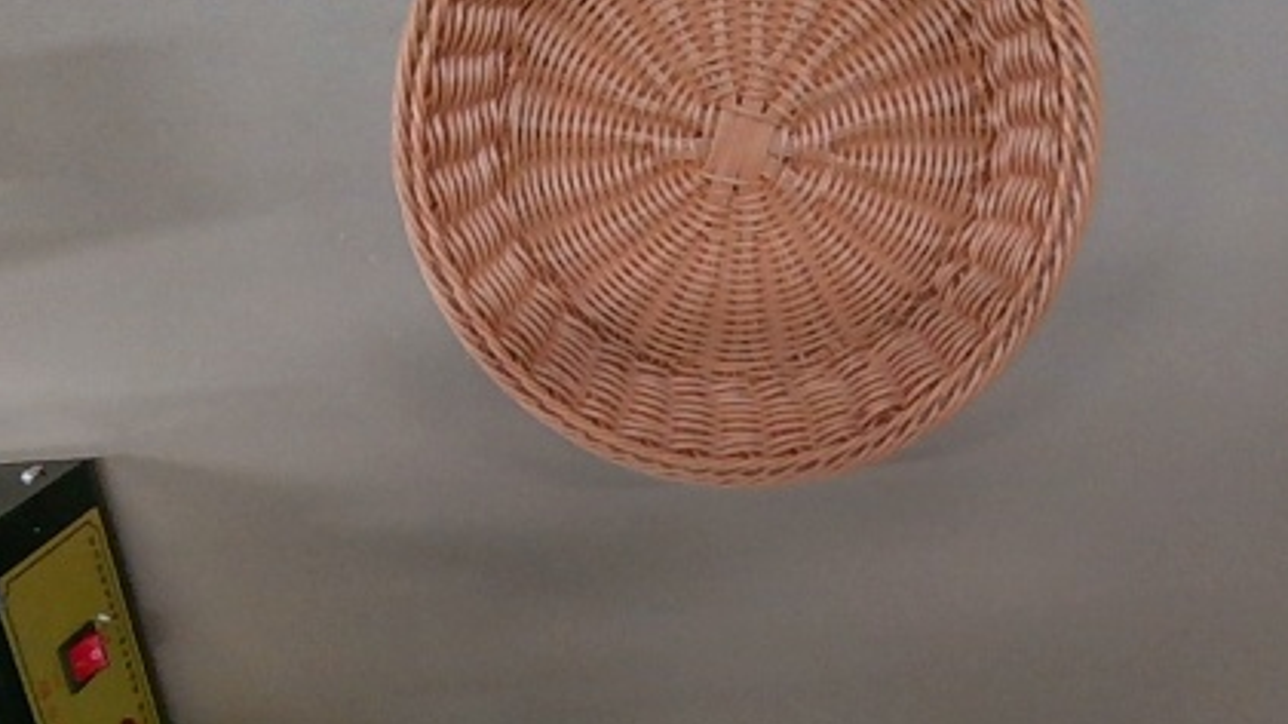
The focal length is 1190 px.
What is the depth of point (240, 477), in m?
0.62
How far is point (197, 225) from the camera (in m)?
0.57
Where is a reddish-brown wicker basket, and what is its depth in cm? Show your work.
Location: (749, 96)
Endpoints: (397, 122), (1096, 122)
Span in pixels = 1096 - 397 = 699 px
Real span ≈ 28.6 cm
Depth = focal length × real span / span in pixels = 1190 × 28.6 / 699 = 48.7 cm
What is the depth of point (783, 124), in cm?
52.7
